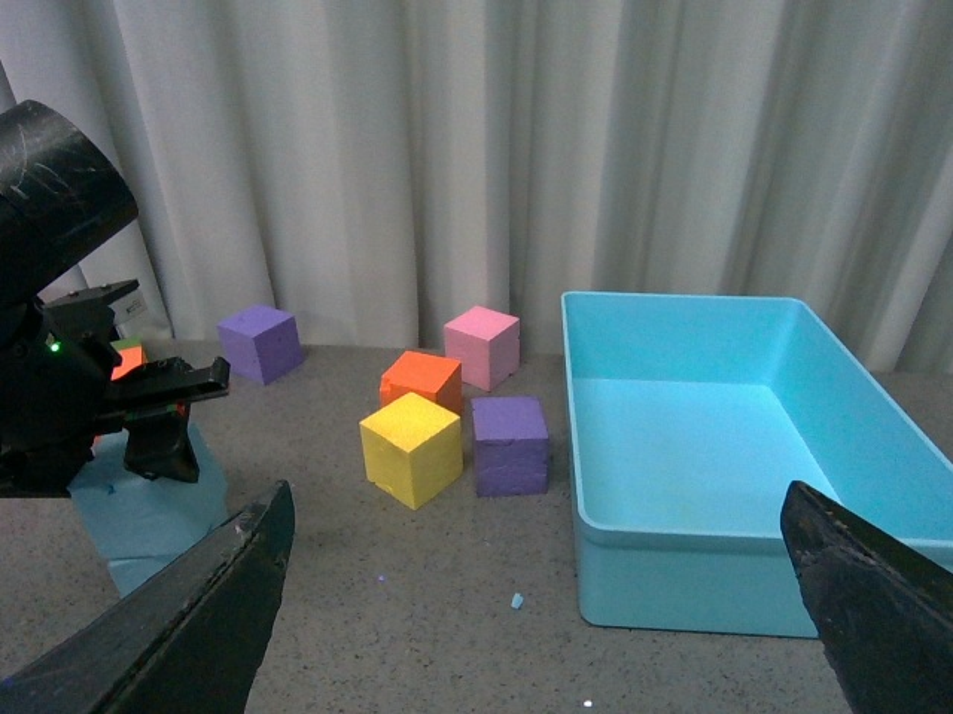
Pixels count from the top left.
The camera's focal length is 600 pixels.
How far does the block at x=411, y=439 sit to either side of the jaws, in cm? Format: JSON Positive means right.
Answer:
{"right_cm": -6.0}
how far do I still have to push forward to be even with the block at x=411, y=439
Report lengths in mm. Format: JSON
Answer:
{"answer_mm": 295}
